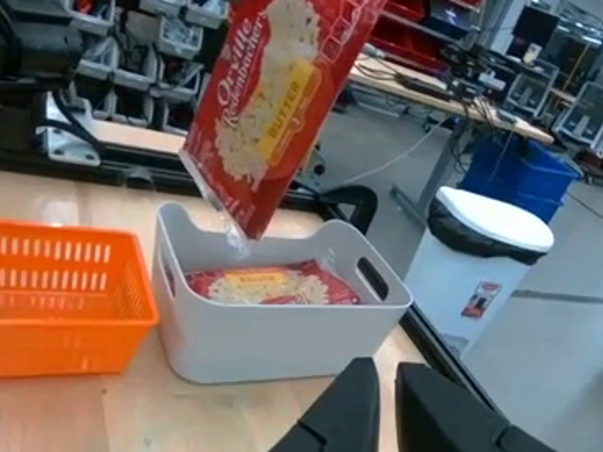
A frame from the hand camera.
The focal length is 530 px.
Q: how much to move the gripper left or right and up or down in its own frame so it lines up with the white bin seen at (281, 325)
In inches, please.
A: Left by 1.8 in and down by 3.9 in
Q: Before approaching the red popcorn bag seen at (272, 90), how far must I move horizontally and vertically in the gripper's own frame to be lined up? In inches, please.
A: Left by 1.8 in and up by 2.2 in
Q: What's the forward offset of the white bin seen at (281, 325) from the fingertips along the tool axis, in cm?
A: Approx. 24.3 cm
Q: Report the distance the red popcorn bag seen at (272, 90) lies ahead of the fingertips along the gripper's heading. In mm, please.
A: Approx. 231 mm
